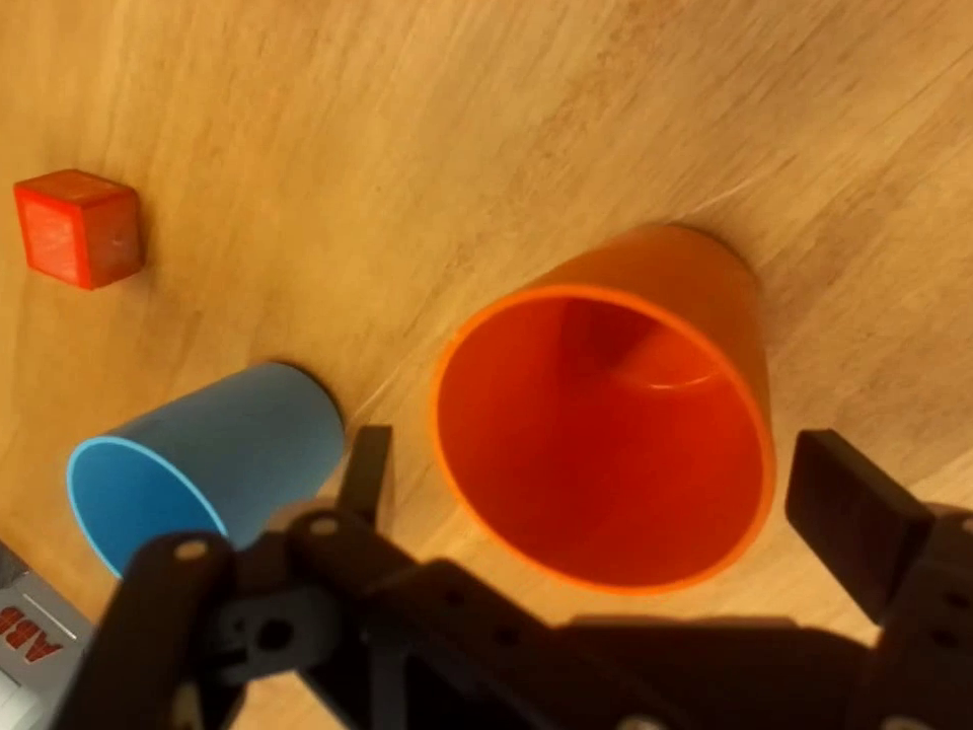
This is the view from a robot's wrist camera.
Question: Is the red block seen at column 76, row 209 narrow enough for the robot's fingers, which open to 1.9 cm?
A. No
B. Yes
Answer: A.

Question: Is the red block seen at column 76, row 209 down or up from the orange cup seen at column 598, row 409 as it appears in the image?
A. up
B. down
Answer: A.

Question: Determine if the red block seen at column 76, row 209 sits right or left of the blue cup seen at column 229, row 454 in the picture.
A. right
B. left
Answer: B.

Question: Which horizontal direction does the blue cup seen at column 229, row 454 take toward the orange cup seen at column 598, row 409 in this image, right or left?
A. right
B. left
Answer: A.

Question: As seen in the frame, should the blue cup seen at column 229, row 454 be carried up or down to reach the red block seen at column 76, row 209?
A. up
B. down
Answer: A.

